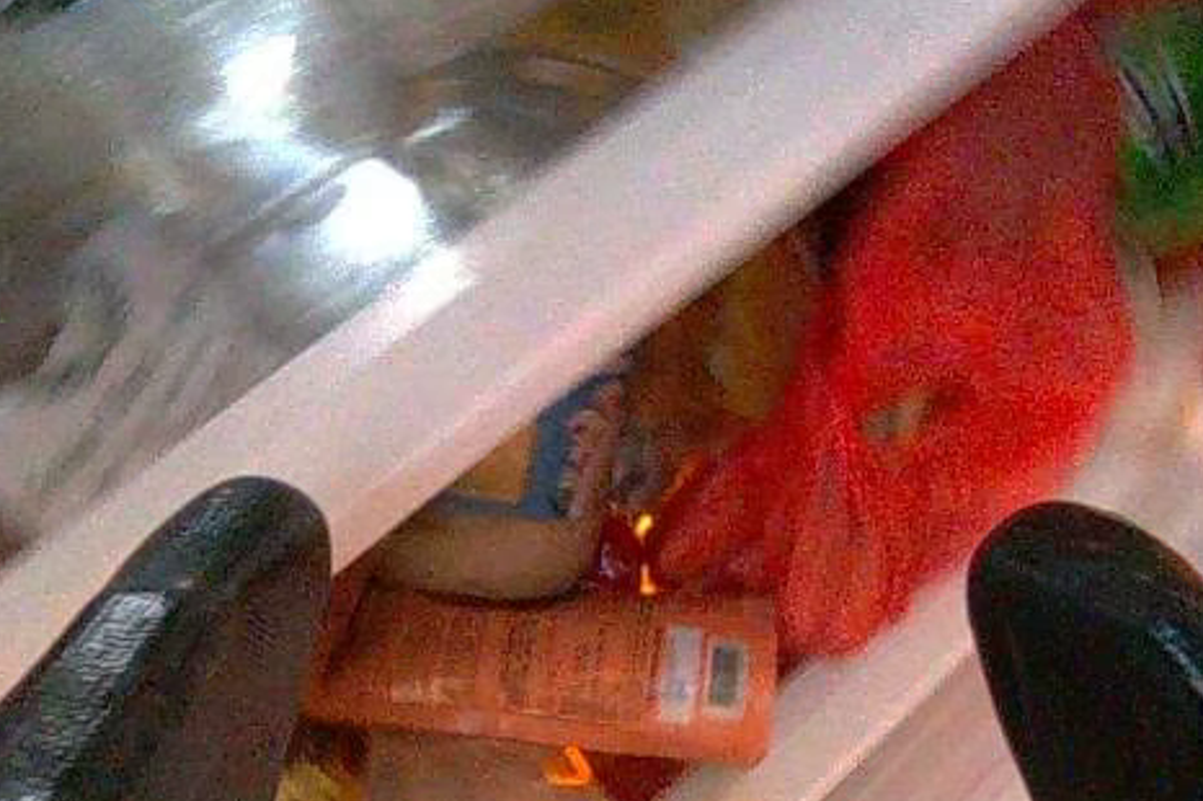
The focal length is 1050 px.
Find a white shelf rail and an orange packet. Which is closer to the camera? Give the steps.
White shelf rail: at (605, 254), depth ≈ 14.2 cm
Orange packet: at (551, 673), depth ≈ 28.3 cm
Compare the depths: 14.2 < 28.3
Closer to the camera: white shelf rail
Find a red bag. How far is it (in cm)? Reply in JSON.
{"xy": [969, 386], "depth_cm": 26.8}
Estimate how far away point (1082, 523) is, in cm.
9.1
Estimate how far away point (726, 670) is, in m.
0.286
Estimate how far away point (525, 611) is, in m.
0.292
